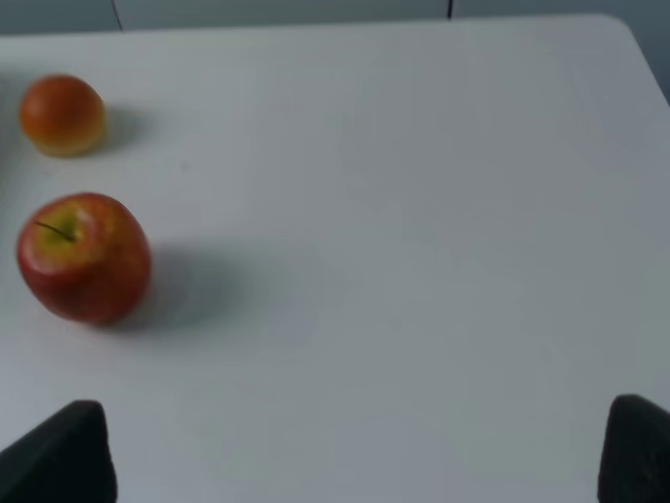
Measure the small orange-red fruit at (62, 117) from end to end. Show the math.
Real size ≈ 6.3 cm
Endpoints: (62, 74), (62, 156)
Size in pixels = 156 − 74 = 82 px
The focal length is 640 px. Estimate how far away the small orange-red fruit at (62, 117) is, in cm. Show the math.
Distance from the camera = focal length × real size / size in pixels = 640 × 6.3 / 82 = 49.2 cm
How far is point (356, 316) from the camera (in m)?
0.43
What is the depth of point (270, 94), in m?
0.56
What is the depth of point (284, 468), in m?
0.37
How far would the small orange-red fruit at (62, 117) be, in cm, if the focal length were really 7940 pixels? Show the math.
Distance from the camera = focal length × real size / size in pixels = 7940 × 6.3 / 82 = 610.0 cm
